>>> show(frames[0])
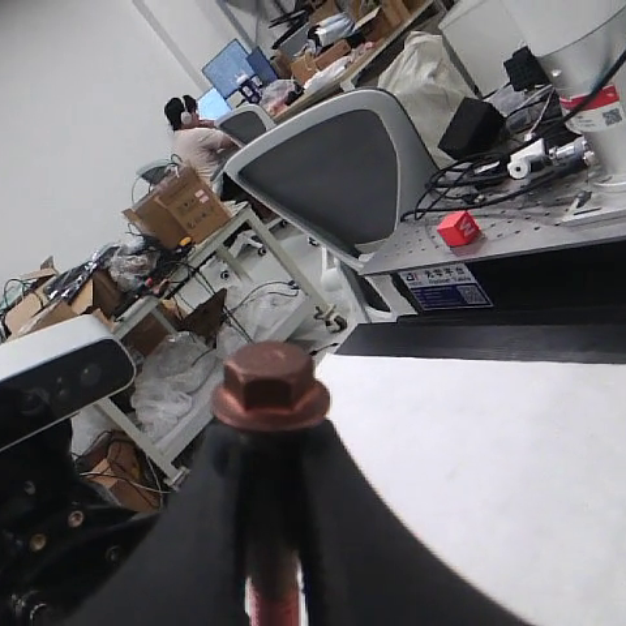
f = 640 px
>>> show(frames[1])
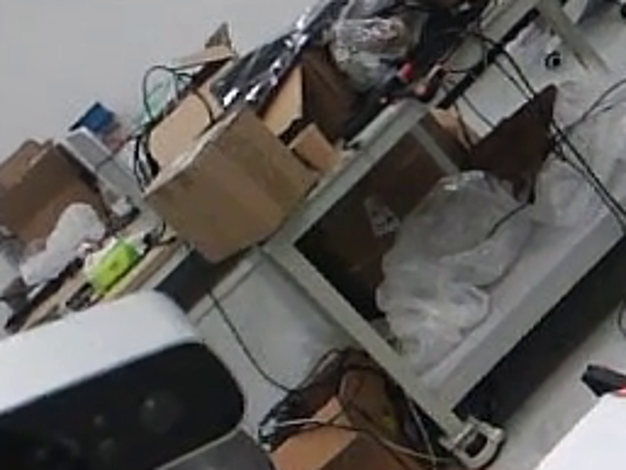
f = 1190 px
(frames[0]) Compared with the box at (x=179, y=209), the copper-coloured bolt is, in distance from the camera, closer.
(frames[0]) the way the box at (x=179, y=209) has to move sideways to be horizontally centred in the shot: right.
